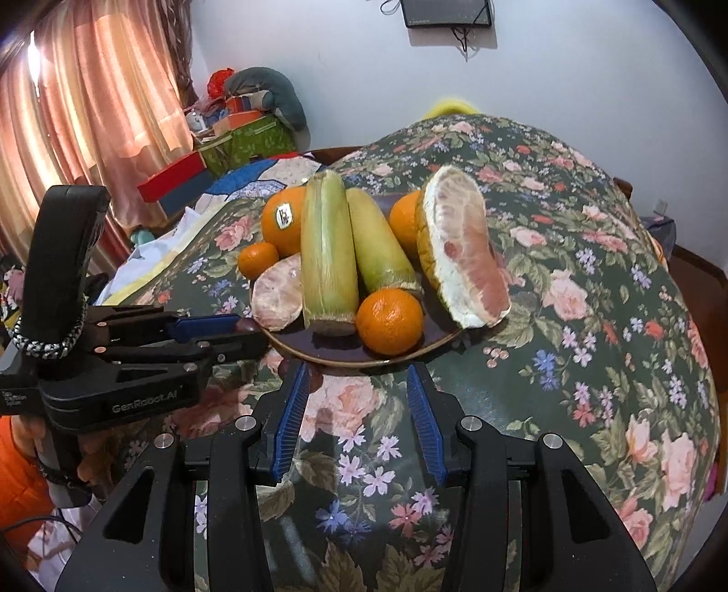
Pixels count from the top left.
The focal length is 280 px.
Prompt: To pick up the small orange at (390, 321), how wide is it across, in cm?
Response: 3.7 centimetres

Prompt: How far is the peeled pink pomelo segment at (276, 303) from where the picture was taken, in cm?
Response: 18.4 centimetres

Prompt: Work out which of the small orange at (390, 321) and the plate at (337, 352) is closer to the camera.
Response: the small orange

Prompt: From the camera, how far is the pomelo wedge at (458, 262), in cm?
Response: 14.9 centimetres

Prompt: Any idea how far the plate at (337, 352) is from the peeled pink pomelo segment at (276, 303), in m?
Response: 0.054 metres

